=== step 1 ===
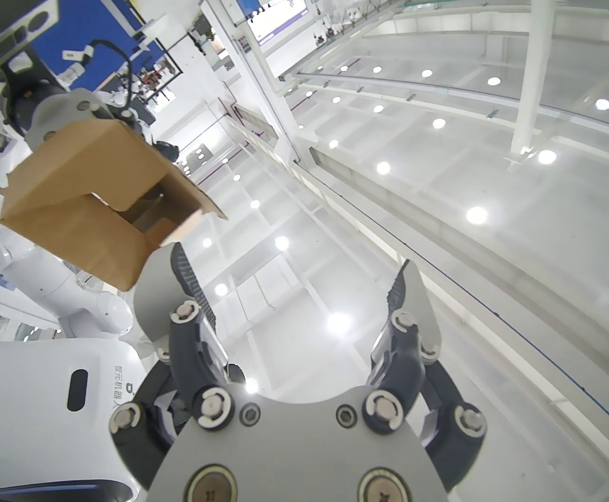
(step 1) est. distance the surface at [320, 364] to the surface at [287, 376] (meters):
0.7
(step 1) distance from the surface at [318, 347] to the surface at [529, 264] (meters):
3.4
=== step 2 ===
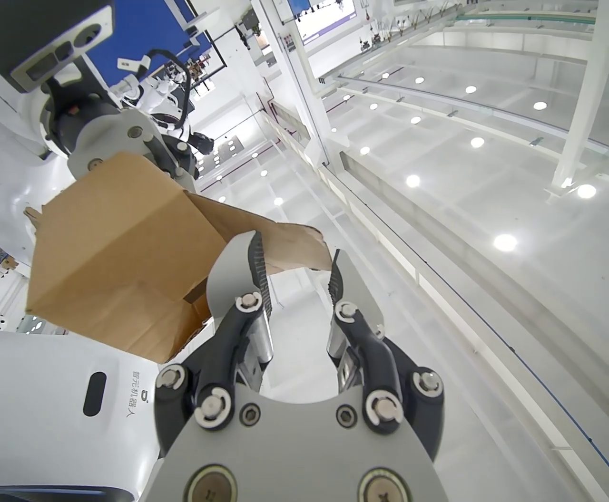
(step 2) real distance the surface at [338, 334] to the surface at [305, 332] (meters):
4.7
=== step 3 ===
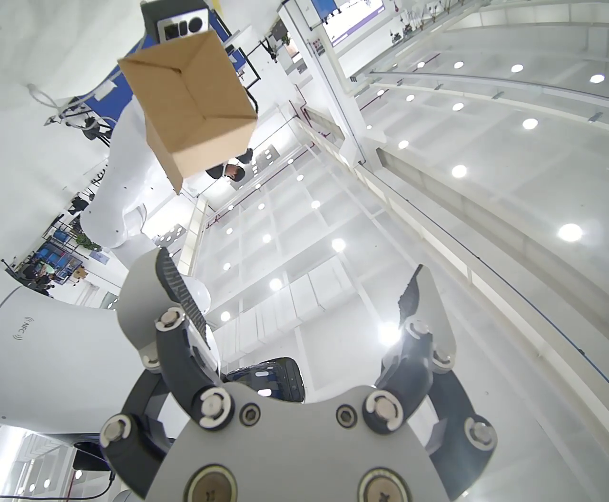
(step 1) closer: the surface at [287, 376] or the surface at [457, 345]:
surface at [457, 345]
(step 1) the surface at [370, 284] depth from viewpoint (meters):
4.4
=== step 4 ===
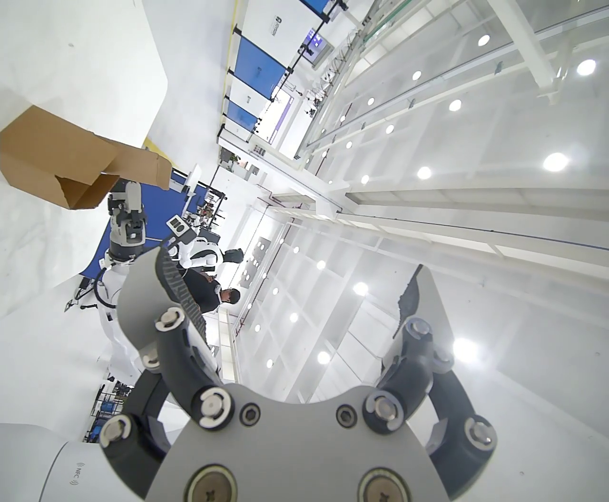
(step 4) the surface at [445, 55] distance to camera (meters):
4.2
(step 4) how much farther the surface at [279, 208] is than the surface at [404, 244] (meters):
3.2
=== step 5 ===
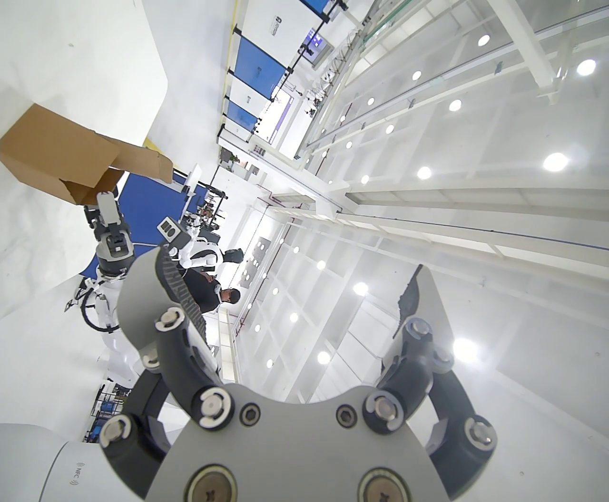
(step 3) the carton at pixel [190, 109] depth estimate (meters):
0.2
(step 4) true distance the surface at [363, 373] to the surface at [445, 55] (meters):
6.8
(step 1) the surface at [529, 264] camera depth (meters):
2.7
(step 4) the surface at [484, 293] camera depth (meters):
3.7
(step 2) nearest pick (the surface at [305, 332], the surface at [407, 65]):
surface at [305, 332]
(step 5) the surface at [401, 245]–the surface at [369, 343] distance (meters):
2.4
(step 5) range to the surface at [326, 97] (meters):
6.6
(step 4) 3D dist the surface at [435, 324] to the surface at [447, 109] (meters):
5.7
